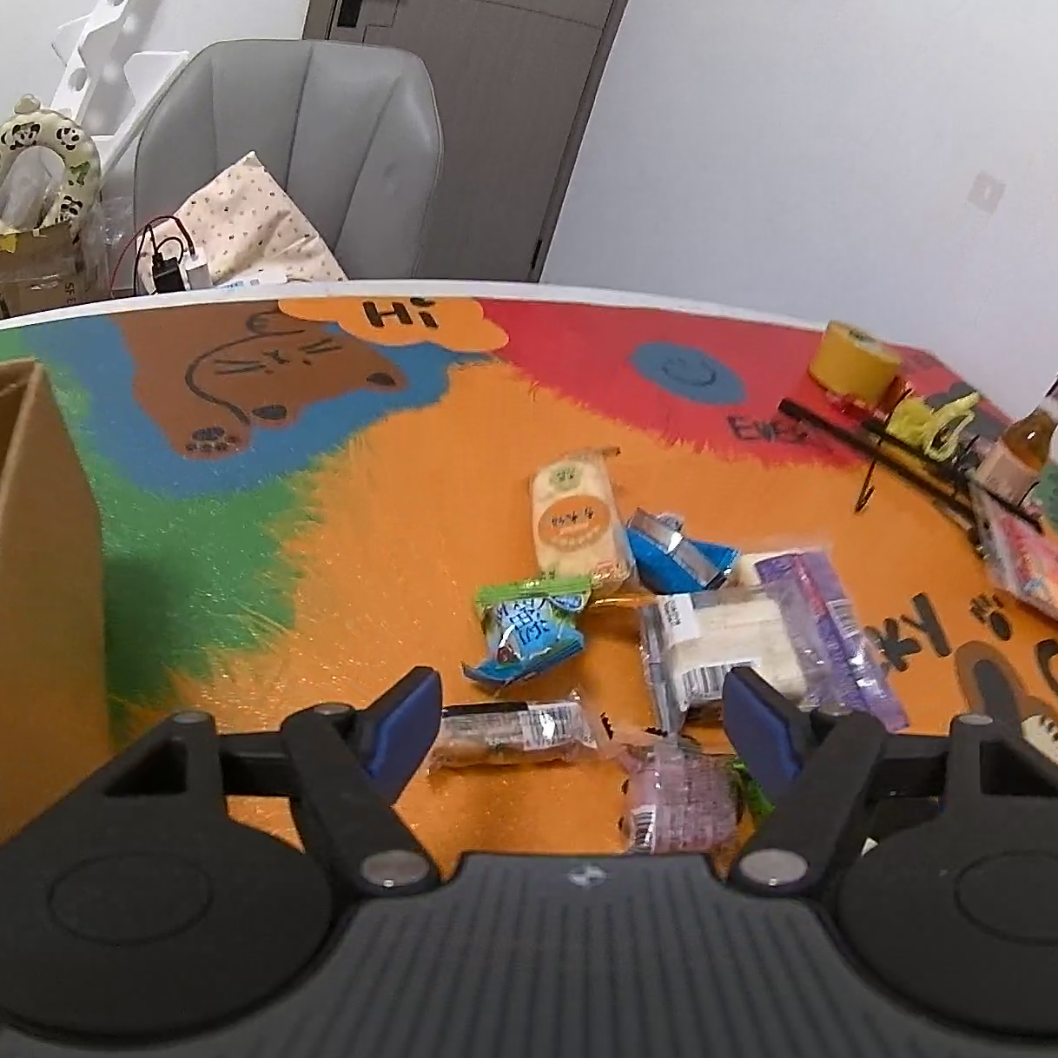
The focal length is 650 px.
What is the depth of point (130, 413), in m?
0.295
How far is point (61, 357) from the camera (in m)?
0.309
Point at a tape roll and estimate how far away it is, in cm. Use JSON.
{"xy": [852, 362], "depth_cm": 54.2}
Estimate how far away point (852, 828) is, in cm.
7.1
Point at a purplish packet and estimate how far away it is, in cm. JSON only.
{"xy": [678, 792], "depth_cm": 20.6}
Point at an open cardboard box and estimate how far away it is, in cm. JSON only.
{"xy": [27, 553], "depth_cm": 12.4}
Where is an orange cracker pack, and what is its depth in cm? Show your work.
Pixel: (578, 523)
Opposite edges: (532, 535), (621, 517)
Size in the image = √((621 − 532)² + (535 − 517)²) = 91 px
Actual size ≈ 4.1 cm
Depth = focal length × actual size ÷ size in the image = 650 × 4.1 ÷ 91 = 29.3 cm
